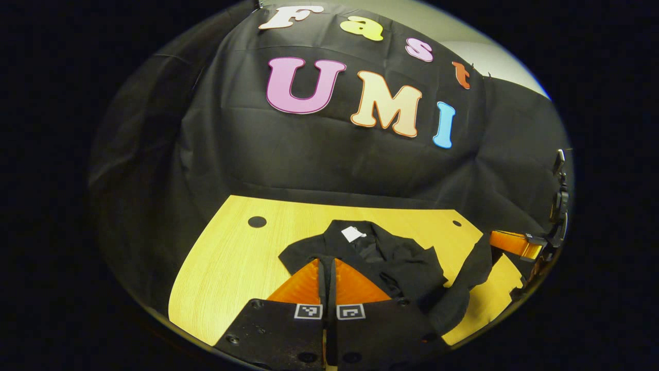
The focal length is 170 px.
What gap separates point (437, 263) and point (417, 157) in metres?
0.576

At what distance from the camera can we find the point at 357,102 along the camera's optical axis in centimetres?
56.1

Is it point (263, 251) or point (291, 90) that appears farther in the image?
point (291, 90)

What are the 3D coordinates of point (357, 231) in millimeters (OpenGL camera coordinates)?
(80, -140, -439)

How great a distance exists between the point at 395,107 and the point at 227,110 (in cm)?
70.9

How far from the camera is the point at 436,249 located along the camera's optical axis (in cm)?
40.0

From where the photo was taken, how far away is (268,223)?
0.408m

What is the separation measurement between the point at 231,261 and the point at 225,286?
0.228 feet

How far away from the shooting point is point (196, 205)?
0.584m

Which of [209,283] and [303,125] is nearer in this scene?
[209,283]

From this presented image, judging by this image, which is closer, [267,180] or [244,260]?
[244,260]

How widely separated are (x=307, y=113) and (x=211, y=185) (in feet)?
1.867

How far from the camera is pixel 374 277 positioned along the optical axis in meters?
0.262

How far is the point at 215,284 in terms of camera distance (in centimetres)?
19.4

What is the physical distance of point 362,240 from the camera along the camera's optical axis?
1.324 feet

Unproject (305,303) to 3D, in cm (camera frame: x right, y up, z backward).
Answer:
(-1.4, -7.6, -7.1)

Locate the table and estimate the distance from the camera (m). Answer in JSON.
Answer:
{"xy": [231, 257], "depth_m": 0.270}

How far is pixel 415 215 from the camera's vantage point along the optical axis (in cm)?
60.7

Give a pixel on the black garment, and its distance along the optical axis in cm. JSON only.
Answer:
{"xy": [391, 257], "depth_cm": 34.4}
